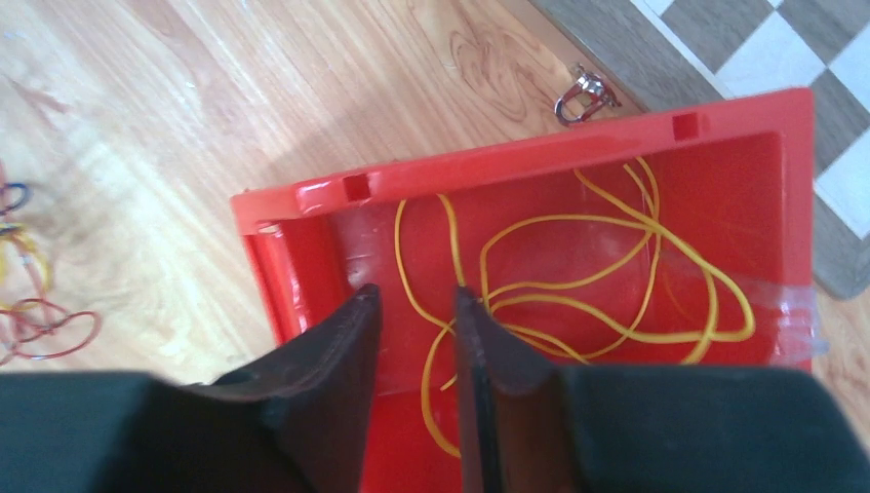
gripper tip distance to the red tray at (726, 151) = 10.9 cm
